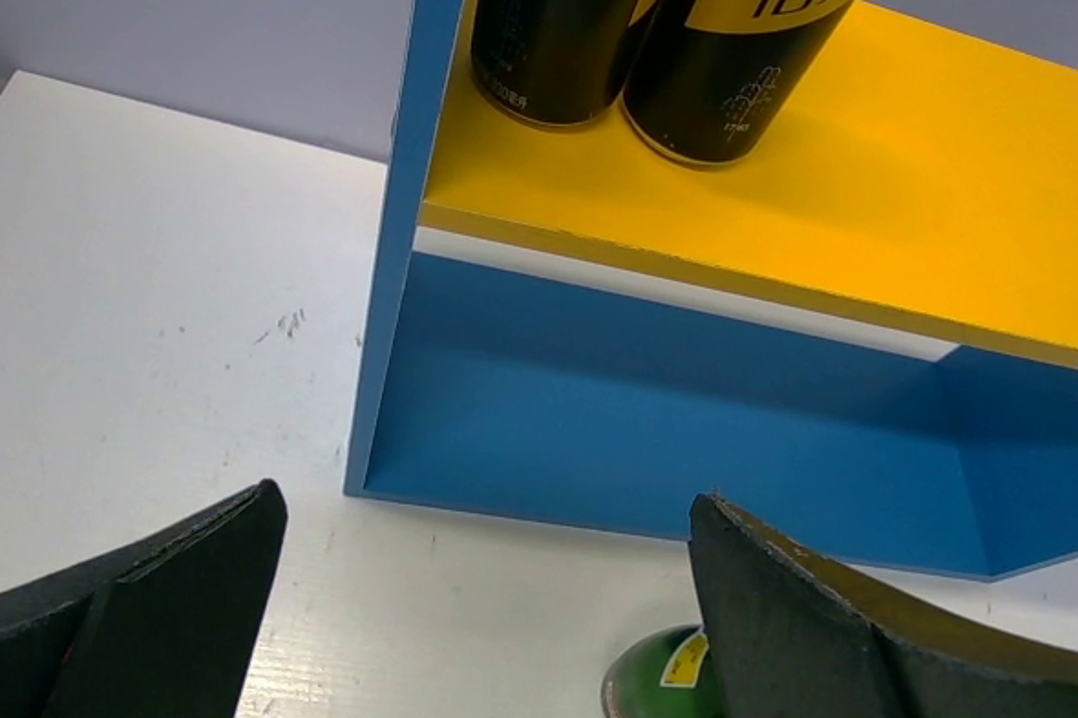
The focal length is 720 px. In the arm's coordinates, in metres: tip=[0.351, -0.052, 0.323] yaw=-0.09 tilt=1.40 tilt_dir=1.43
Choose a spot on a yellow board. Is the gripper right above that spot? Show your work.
Yellow board: pixel (919, 192)
Where the gripper would land: (357, 705)
Error right in the picture ~ 0.190 m
Error up in the picture ~ 0.175 m
Picture right, in the arm's axes = (cos(yaw), sin(yaw)) = (cos(-0.09), sin(-0.09)) = (0.996, -0.090)
Picture up, in the arm's axes = (-sin(yaw), cos(yaw)) = (0.090, 0.996)
Move = error right * picture right + error up * picture up = 0.190 * (0.996, -0.090) + 0.175 * (0.090, 0.996) = (0.205, 0.157) m
New position = tip + move = (0.351, -0.052) + (0.205, 0.157) = (0.556, 0.105) m
Length of the move = sqrt(0.205**2 + 0.157**2) = 0.258 m
Lined up (within 0.02 m)? 0.258 >= 0.02, so no
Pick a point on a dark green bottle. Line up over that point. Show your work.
Dark green bottle: pixel (658, 691)
Where the gripper would land: (357, 705)
Error right in the picture ~ 0.146 m
Error up in the picture ~ 0.002 m
Picture right, in the arm's axes = (cos(yaw), sin(yaw)) = (cos(-0.09), sin(-0.09)) = (0.996, -0.090)
Picture up, in the arm's axes = (-sin(yaw), cos(yaw)) = (0.090, 0.996)
Move = error right * picture right + error up * picture up = 0.146 * (0.996, -0.090) + 0.002 * (0.090, 0.996) = (0.146, -0.011) m
New position = tip + move = (0.351, -0.052) + (0.146, -0.011) = (0.497, -0.063) m
Length of the move = sqrt(0.146**2 + (-0.011)**2) = 0.146 m
Lined up before moving (within 0.02 m)? 0.146 >= 0.02, so no
